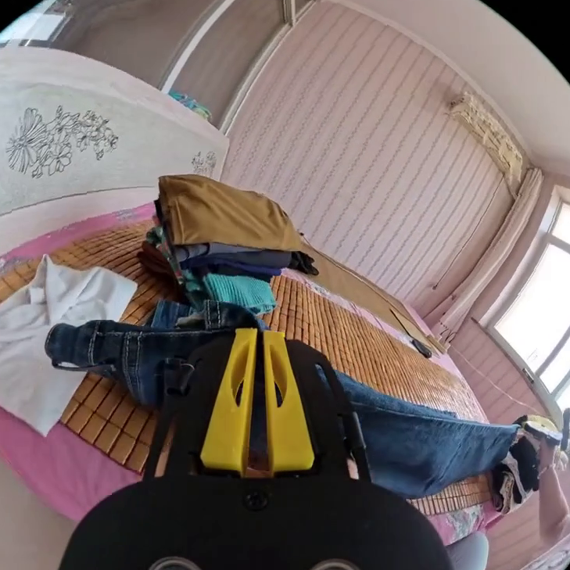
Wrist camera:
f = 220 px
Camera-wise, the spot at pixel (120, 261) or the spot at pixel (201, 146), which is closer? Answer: The spot at pixel (120, 261)
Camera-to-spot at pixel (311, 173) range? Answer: Approximately 1.89 m
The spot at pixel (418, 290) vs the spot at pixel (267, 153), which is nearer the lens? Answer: The spot at pixel (267, 153)
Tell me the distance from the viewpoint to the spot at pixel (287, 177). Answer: Approximately 1.92 m
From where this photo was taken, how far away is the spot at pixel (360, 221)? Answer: Approximately 2.04 m
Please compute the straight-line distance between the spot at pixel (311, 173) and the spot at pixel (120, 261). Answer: Approximately 1.80 m
